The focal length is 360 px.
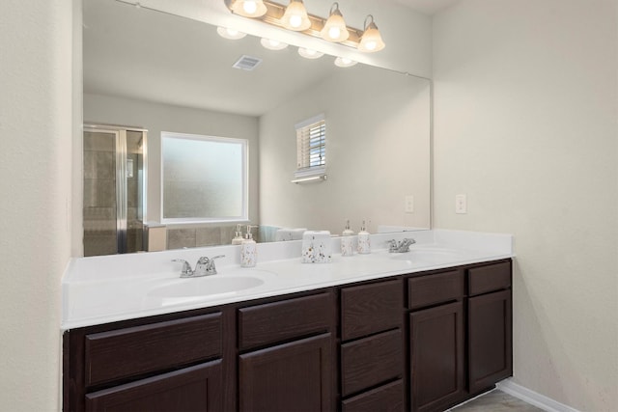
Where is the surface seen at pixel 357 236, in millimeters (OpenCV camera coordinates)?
(297, 188, 2176)

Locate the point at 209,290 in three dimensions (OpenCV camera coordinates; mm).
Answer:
(-419, 356, 1498)

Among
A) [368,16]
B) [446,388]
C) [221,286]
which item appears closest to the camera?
[221,286]

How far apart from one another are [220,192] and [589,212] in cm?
182

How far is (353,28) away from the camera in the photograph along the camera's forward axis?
2.14m

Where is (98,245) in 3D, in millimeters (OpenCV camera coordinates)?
(-880, 165, 1490)

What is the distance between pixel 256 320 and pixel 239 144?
0.98m

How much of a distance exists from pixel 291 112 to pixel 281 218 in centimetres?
60

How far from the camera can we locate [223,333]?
1185mm

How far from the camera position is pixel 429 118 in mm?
2514

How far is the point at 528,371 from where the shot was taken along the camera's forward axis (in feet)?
6.63

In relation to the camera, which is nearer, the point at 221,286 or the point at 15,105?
the point at 15,105

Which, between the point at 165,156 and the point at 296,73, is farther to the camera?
the point at 296,73

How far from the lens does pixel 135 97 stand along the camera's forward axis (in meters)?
1.60

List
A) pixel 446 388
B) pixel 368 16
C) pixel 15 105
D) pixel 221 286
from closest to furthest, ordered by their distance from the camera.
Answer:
pixel 15 105
pixel 221 286
pixel 446 388
pixel 368 16

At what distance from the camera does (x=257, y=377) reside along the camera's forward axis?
1.23m

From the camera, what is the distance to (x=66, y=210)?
1131 mm

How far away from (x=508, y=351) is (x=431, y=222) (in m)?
0.91

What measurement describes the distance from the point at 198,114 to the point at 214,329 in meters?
1.06

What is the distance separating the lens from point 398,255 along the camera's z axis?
2.17 m

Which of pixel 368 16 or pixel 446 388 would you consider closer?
pixel 446 388

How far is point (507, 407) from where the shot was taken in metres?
1.95

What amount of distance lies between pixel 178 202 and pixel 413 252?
144 centimetres
